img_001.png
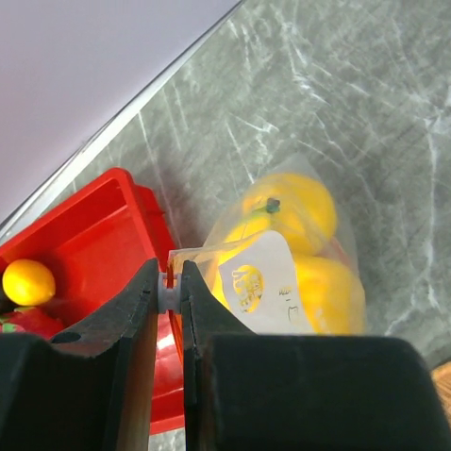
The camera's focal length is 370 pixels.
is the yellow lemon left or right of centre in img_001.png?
Left
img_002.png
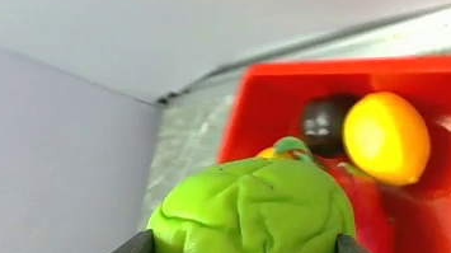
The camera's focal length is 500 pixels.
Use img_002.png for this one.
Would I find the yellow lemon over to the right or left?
Right
